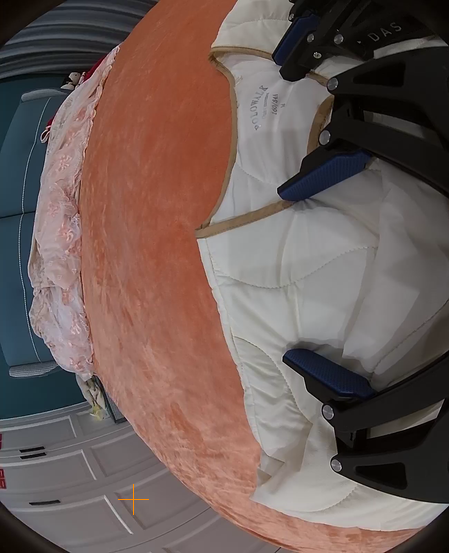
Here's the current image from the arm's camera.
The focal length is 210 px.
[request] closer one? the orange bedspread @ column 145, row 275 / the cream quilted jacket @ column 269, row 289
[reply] cream quilted jacket
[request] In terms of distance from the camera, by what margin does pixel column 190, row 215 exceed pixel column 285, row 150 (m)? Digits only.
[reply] 0.068
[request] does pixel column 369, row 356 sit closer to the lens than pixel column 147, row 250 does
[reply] yes
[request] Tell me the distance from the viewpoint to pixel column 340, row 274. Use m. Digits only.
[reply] 0.089
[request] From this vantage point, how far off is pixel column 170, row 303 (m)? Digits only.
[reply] 0.206
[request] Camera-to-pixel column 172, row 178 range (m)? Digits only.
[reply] 0.183
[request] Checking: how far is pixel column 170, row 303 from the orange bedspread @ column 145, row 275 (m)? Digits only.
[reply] 0.060
